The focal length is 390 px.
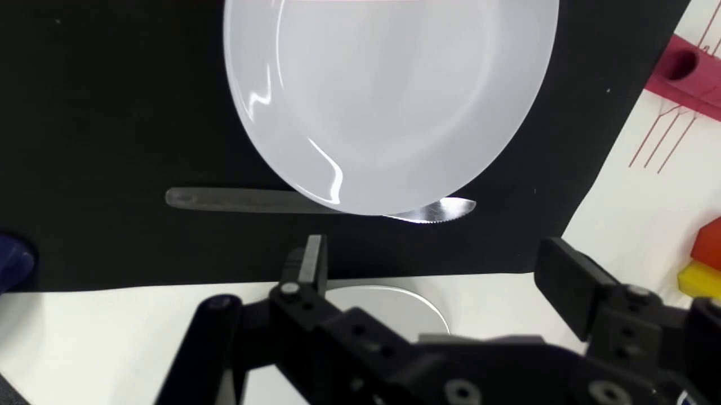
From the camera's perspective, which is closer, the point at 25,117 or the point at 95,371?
the point at 25,117

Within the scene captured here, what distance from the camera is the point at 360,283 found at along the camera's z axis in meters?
0.295

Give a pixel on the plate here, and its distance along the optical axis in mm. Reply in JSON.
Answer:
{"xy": [388, 84], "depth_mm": 224}

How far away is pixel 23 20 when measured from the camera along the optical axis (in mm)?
154

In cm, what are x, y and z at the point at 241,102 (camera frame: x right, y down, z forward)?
(-5.4, -4.8, 18.5)

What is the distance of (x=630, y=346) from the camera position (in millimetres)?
85

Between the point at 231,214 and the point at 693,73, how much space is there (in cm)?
35.8

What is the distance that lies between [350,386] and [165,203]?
0.164 meters

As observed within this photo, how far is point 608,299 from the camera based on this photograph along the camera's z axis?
0.366 ft

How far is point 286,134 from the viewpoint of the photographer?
0.205 meters

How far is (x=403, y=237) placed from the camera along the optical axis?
29.0 cm

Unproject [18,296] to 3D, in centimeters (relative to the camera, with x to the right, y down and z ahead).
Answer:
(-17.6, 4.9, 20.2)

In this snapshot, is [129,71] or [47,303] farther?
[47,303]

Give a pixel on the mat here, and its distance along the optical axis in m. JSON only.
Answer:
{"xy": [140, 123], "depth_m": 0.186}

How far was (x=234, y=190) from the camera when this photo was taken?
21.8 centimetres

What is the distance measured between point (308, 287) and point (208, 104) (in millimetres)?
125

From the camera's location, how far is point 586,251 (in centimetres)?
40.3

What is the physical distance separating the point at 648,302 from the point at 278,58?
0.179 metres

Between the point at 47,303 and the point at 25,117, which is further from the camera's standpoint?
the point at 47,303
